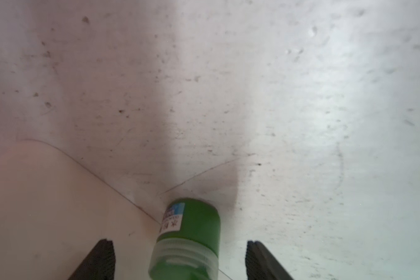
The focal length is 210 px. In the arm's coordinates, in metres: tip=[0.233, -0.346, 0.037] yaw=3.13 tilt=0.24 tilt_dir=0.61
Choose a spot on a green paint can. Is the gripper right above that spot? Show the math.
Green paint can: at (193, 226)
Spot straight below the gripper: (186, 253)
Gap right in the image ≈ 0.002 m
Gap up in the image ≈ 0.005 m
Image right, in the arm's axes = (cos(yaw), sin(yaw)) = (cos(3.13), sin(3.13)) = (-1.000, 0.012)
Image up, in the arm's axes = (-sin(yaw), cos(yaw)) = (-0.012, -1.000)
Move = gap right * image right + gap up * image up = 0.002 * (-1.000, 0.012) + 0.005 * (-0.012, -1.000) = (-0.002, -0.005) m
Target = tip + move = (0.233, -0.346) + (-0.002, -0.005) = (0.231, -0.351) m
Distance to move = sqrt((-0.002)^2 + (-0.005)^2) = 0.005 m
Lined up (within 0.02 m)? 0.005 < 0.02, so yes
